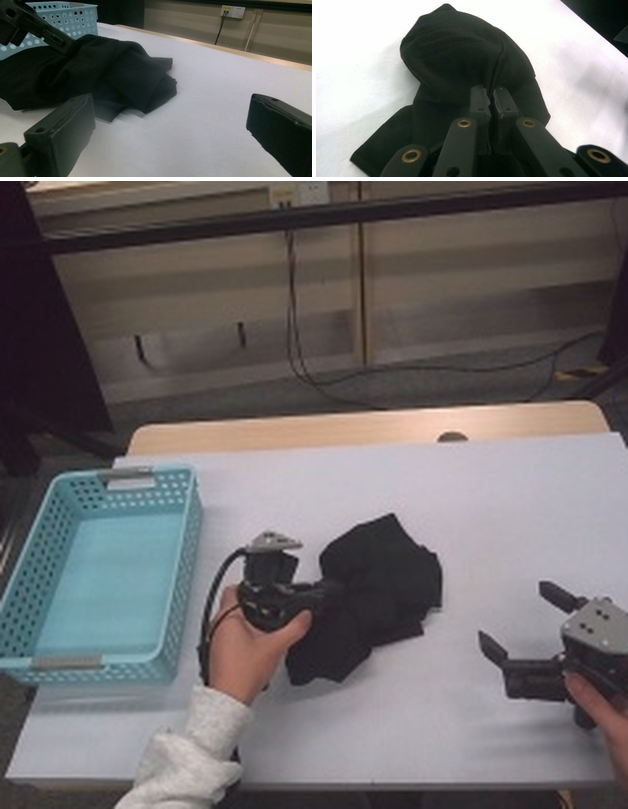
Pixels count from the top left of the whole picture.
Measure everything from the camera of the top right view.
What's the depth of the black cloth @ (456, 47) in this frame?
[1] 14.3 cm
[2] 3.9 cm
[3] 7.5 cm
Answer: [1]
What's the depth of the surface at (415, 129) in this frame?
[1] 11.8 cm
[2] 3.2 cm
[3] 6.1 cm
Answer: [1]
What's the depth of the surface at (475, 83) in this frame?
[1] 54.7 cm
[2] 104.8 cm
[3] 14.9 cm
[4] 28.6 cm
Answer: [3]
